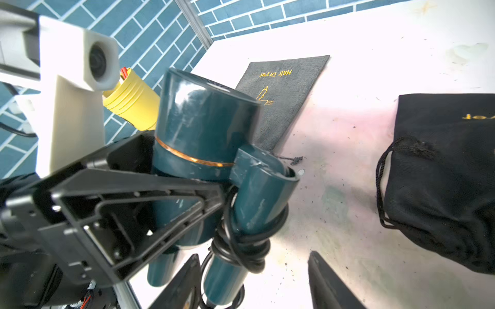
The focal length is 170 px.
[request] If a tool sweeps the dark teal hair dryer near x=208, y=116 rightward in the camera image, does the dark teal hair dryer near x=208, y=116 get closer to the black pouch near x=439, y=203?
[reply] yes
[request] Suppose the dark teal hair dryer near x=208, y=116 stays put and the black pouch near x=439, y=203 is blown away from it. Would the black pouch near x=439, y=203 drift to the right in the photo?
[reply] yes
[request] Suppose the dark teal hair dryer near x=208, y=116 were placed in the black pouch near x=439, y=203's spot. Would it appear larger in the camera image than it does now?
[reply] no
